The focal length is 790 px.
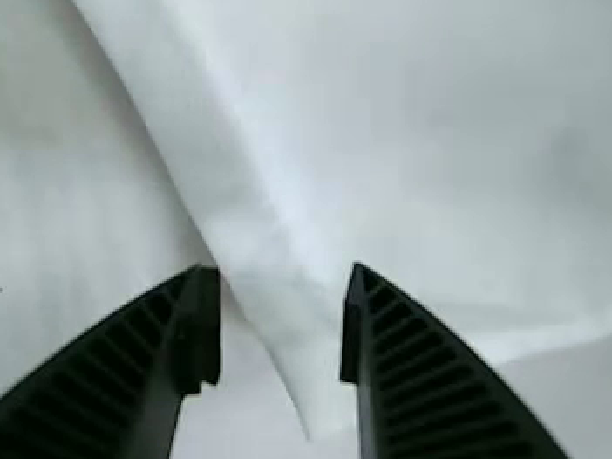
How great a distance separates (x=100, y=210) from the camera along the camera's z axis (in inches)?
6.41

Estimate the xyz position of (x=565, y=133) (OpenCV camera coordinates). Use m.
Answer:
(0.053, -0.020, 0.165)

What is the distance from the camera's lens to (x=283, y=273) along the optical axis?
0.533ft

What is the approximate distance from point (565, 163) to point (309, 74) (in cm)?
5.7

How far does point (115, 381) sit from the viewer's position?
4.07 inches

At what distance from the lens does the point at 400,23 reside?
0.15m

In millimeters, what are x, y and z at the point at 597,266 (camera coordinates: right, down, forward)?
(61, 8, 172)

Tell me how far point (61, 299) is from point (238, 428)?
52 millimetres

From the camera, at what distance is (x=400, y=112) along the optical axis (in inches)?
6.28

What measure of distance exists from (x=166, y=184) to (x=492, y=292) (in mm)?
72

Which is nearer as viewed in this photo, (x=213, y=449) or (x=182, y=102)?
(x=182, y=102)

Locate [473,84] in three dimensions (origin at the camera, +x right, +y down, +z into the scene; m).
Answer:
(0.034, -0.029, 0.161)

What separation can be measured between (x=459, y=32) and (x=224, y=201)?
58mm

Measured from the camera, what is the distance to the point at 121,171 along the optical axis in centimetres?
15.9

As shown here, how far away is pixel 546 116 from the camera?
16.4 cm

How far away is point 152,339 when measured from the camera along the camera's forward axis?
4.61 inches

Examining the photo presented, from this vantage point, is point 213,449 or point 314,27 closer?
point 314,27

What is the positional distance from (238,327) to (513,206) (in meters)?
0.06

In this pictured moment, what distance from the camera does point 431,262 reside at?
16.8 cm

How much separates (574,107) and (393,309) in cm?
7.1
